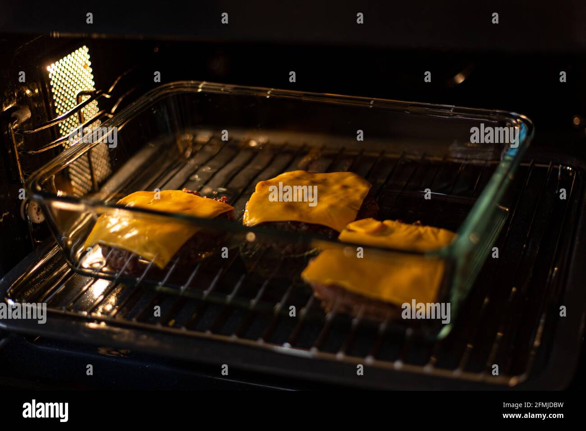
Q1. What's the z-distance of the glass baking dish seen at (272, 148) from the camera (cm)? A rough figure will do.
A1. about 85 cm

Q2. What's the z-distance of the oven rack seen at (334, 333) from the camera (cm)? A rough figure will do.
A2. about 65 cm

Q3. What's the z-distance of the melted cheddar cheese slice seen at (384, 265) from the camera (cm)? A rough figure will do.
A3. about 63 cm

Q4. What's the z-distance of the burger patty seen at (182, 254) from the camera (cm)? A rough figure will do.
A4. about 69 cm

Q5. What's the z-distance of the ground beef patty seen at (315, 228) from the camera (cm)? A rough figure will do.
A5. about 71 cm

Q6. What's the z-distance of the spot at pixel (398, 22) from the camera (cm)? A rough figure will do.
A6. about 61 cm

